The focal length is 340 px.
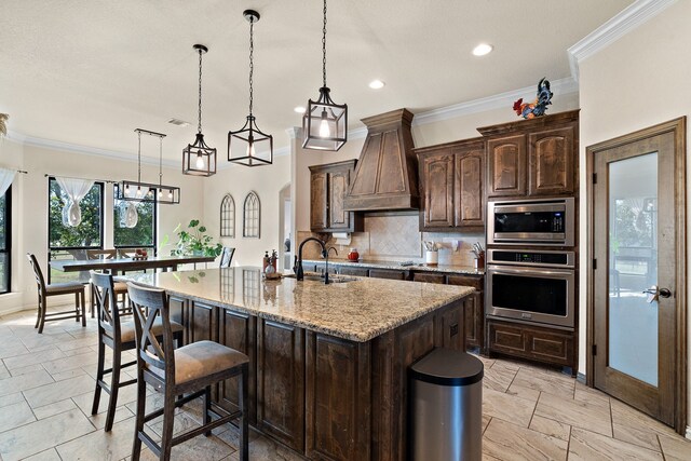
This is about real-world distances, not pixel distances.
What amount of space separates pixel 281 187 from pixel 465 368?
5620 mm

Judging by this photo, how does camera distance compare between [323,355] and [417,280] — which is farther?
[417,280]

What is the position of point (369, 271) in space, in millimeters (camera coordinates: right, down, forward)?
(322, 543, 4559)

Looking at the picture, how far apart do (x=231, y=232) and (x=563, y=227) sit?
648 centimetres

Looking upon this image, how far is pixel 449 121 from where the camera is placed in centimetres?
464

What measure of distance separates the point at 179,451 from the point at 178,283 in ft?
3.80

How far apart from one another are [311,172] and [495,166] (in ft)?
9.83

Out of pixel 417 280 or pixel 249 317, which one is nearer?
pixel 249 317

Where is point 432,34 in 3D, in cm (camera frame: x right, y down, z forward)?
(73, -165, 289)

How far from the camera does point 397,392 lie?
5.66ft

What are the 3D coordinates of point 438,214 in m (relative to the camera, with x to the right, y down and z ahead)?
(1.18, -0.20, 4.36)

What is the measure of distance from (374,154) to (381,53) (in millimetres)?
1764

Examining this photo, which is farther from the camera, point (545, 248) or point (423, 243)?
point (423, 243)

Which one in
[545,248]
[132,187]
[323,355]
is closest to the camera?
[323,355]

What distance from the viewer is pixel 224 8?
8.32 feet

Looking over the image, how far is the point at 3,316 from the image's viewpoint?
17.6ft

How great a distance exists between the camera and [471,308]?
3.90 meters

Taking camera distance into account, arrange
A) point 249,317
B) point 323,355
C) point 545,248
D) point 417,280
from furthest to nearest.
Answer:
1. point 417,280
2. point 545,248
3. point 249,317
4. point 323,355

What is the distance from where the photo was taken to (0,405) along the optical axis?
8.91ft

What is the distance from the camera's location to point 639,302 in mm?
2697

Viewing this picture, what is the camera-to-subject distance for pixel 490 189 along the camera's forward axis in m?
3.75

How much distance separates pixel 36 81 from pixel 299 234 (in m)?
3.61

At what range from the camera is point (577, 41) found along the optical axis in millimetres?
3033
